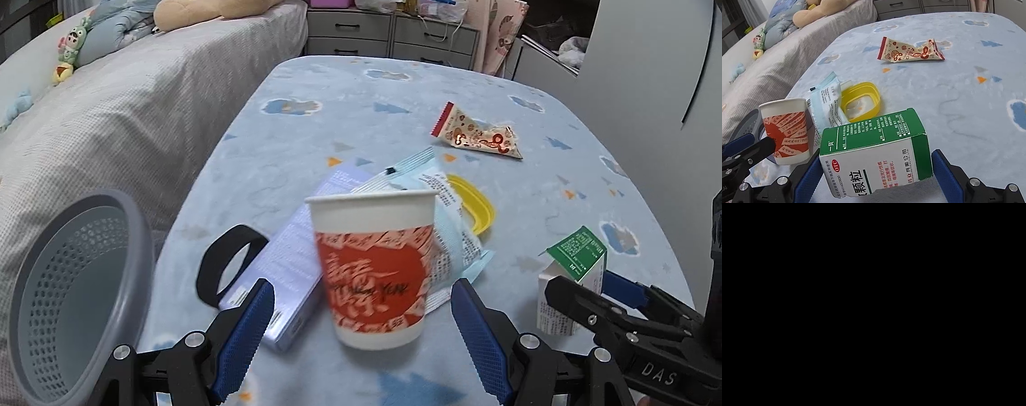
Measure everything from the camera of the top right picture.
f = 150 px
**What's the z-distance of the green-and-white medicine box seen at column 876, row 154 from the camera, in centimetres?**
9.9

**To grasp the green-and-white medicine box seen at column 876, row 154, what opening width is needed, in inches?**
2.1

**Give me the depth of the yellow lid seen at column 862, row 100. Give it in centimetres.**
24.2

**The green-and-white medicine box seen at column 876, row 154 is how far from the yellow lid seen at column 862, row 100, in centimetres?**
15.3

